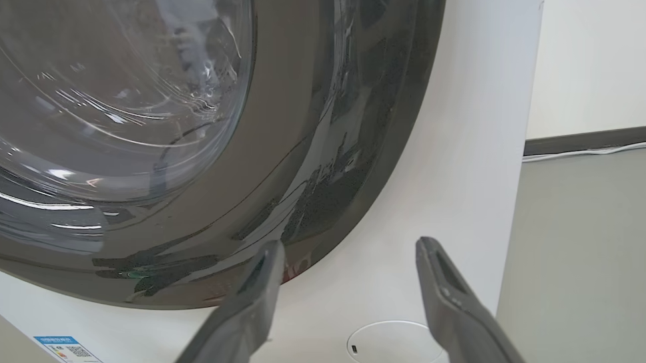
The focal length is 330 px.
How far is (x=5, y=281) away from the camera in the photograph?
1.148ft

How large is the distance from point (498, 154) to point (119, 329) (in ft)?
1.434

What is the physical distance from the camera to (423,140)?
0.198 meters

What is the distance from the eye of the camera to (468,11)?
155 mm

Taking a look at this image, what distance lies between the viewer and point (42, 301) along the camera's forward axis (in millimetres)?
366

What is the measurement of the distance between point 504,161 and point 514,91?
4.7 cm

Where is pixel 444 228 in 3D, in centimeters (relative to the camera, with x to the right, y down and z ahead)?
(9.2, 3.6, 23.9)

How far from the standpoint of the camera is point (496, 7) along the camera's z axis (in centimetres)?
15.2

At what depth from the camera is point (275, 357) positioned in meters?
0.406

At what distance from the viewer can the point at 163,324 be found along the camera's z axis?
36.9cm

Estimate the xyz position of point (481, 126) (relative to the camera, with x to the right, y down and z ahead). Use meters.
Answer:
(0.094, -0.033, 0.190)

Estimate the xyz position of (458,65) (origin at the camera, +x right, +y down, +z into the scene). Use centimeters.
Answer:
(7.2, -6.1, 17.1)

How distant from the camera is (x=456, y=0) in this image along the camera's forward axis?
152 mm

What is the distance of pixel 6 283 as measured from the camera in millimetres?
353
